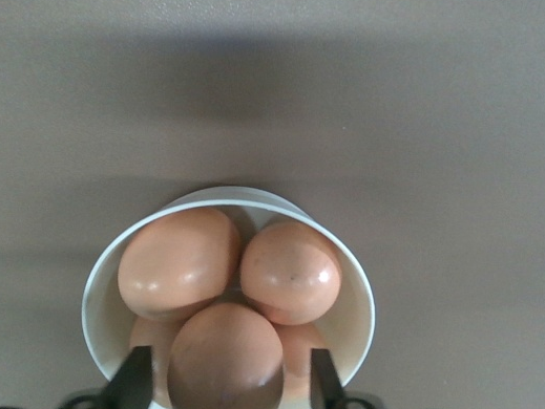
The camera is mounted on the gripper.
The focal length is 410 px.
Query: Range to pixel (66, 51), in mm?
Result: 163 mm.
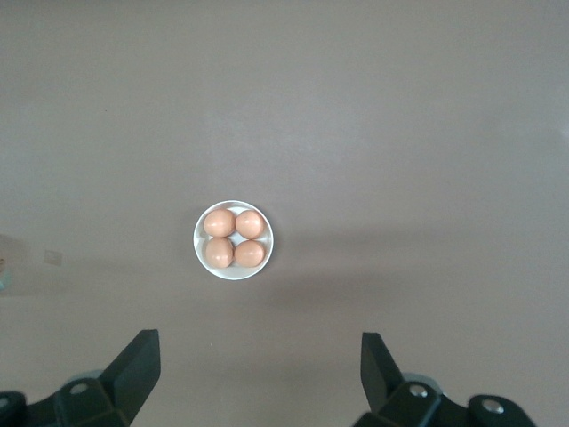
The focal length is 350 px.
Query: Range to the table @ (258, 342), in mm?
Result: 575 mm.
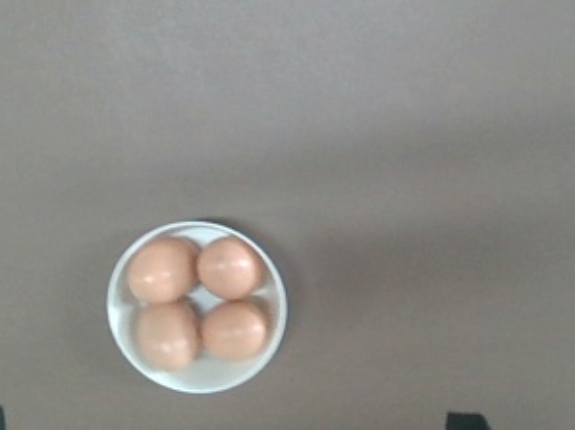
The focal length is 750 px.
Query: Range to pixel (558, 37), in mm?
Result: 512 mm.
